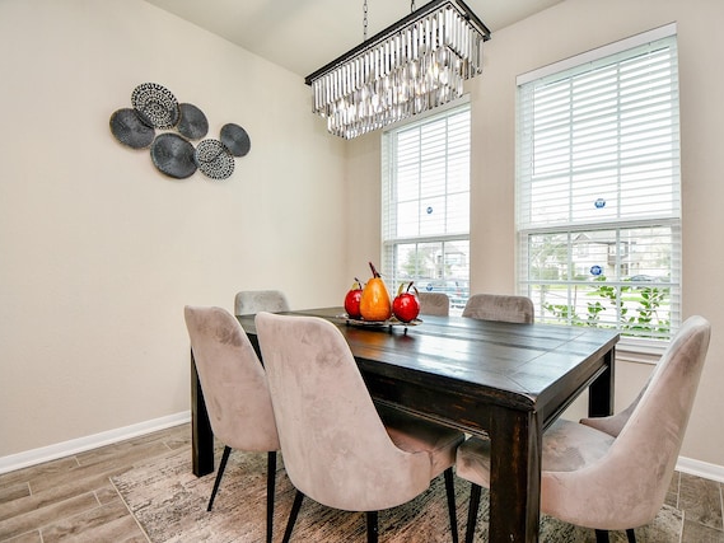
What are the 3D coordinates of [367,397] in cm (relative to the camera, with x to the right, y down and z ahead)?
(2, 35, 97)

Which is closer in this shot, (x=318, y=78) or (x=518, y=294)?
(x=318, y=78)

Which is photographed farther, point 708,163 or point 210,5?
point 210,5

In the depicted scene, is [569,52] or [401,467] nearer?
[401,467]

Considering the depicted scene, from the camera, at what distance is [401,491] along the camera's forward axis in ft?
3.44

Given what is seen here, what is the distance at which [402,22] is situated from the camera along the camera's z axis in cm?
159

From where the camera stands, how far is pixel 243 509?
1.61 meters

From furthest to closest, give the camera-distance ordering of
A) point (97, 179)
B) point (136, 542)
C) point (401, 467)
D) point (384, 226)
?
point (384, 226)
point (97, 179)
point (136, 542)
point (401, 467)

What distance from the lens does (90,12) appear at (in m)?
2.28

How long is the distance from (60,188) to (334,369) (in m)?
2.23

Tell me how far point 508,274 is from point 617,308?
27.5 inches

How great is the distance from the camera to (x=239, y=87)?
298 centimetres

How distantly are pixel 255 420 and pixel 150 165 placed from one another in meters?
2.01

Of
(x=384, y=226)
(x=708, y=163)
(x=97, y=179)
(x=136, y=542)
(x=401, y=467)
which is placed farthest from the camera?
(x=384, y=226)

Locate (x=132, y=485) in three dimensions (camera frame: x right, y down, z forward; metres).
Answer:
(-1.14, 1.07, 1.82)

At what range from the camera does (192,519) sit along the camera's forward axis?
1.54 metres

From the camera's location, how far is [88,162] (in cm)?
227

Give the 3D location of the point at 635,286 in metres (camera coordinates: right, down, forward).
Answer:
(1.64, 0.09, 2.07)

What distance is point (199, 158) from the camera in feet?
8.90

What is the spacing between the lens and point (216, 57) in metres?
2.84

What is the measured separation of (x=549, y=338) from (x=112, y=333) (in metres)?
2.55

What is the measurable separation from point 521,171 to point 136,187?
2693mm

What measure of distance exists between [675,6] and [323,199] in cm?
283
